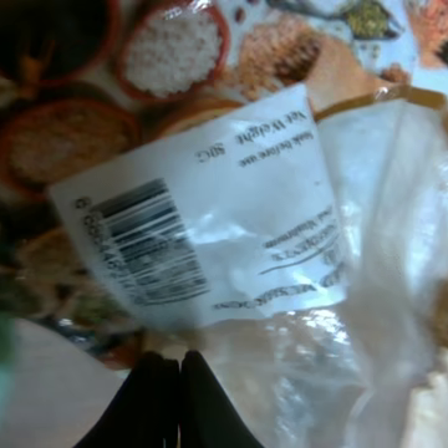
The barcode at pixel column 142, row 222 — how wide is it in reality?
15 millimetres.
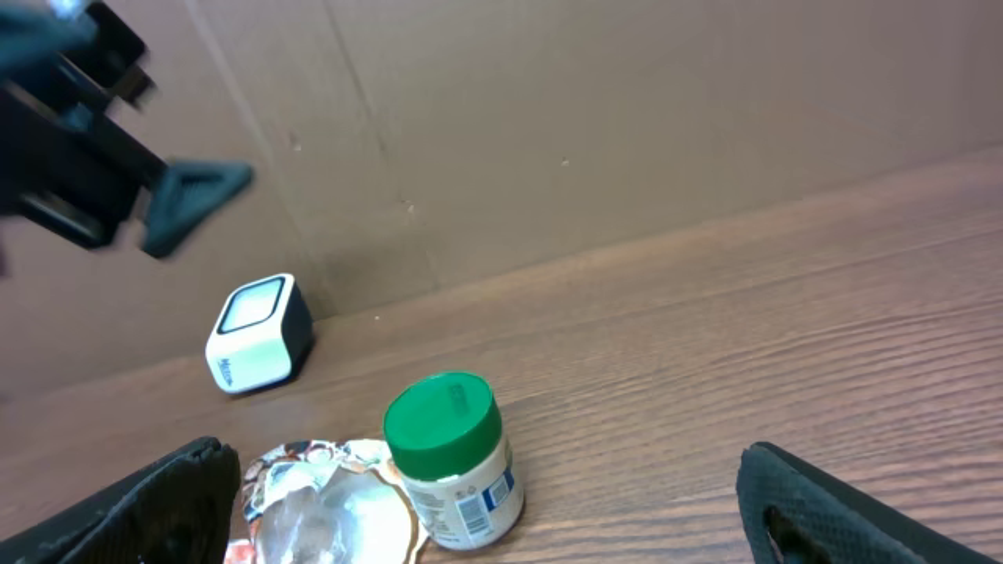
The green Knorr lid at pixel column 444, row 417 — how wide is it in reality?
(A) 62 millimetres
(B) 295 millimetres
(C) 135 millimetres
A
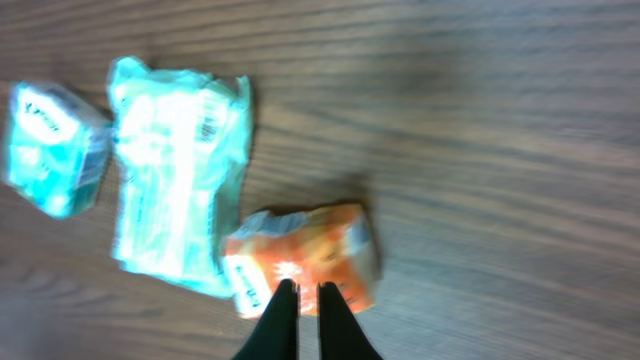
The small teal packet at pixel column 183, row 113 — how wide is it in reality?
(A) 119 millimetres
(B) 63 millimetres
B
